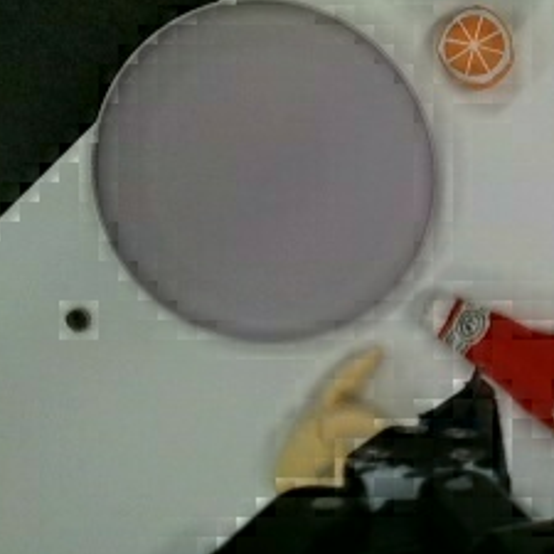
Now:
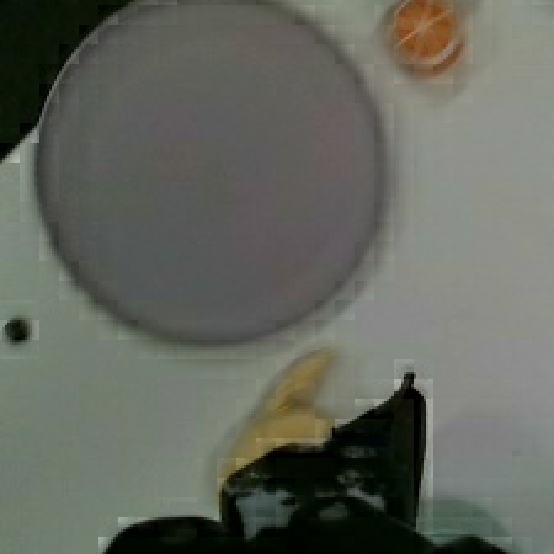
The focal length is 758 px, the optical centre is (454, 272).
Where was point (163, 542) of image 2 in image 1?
on the gripper
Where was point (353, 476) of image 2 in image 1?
on the gripper
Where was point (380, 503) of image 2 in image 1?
on the gripper
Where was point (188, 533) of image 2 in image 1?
on the gripper
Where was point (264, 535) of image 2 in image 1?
on the gripper
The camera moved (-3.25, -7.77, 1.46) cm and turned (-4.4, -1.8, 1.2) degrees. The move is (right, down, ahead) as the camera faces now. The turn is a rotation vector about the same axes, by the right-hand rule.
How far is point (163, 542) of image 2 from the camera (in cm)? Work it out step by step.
Match in image 1: it moves with the camera, so can't triangulate
Estimated depth ≈ 9.4 cm
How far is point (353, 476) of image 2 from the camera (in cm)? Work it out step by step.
Match in image 1: it moves with the camera, so can't triangulate
Estimated depth ≈ 11.4 cm
